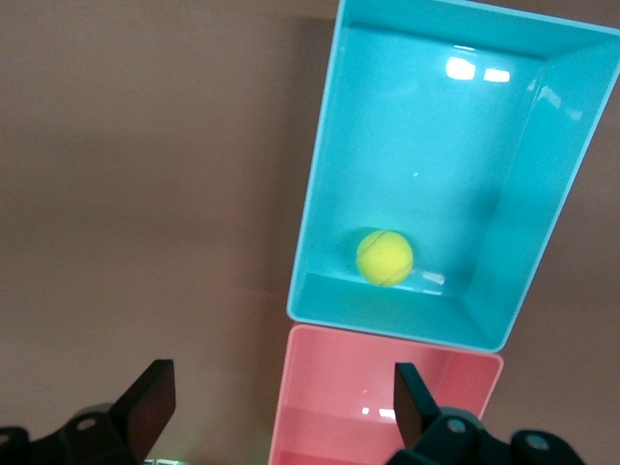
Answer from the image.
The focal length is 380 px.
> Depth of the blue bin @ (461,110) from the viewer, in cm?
Approximately 41.9 centimetres.
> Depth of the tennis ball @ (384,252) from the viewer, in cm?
Approximately 42.0 centimetres.
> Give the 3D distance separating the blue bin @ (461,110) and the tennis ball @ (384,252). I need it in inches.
approx 7.1 inches
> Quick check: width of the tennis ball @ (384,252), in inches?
About 2.5 inches across.
